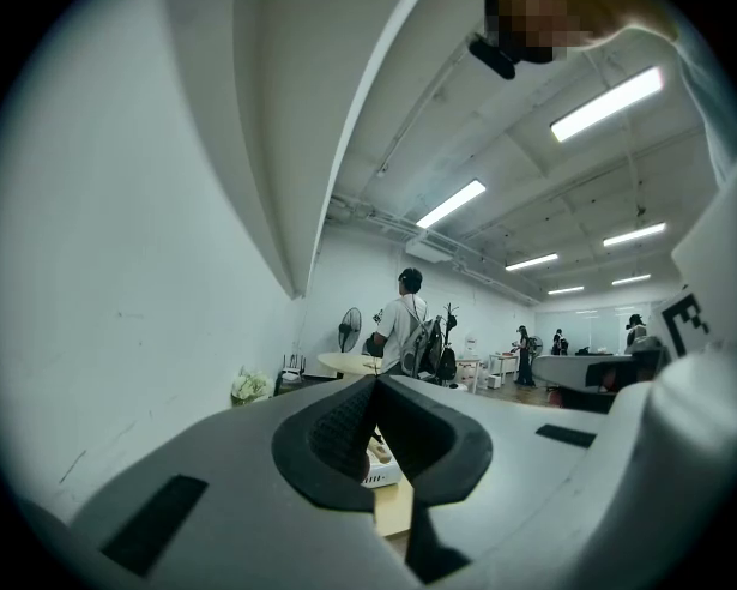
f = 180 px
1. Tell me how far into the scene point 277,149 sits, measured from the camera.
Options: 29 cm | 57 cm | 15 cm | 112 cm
29 cm
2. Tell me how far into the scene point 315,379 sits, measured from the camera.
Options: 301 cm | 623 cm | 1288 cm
301 cm
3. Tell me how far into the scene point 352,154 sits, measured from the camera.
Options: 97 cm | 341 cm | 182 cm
182 cm
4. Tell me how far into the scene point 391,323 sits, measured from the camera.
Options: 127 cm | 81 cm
127 cm
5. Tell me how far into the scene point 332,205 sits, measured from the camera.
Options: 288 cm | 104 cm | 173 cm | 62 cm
288 cm
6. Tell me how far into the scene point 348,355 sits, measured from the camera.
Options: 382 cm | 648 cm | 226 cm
226 cm
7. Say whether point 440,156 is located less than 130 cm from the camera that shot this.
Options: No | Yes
No
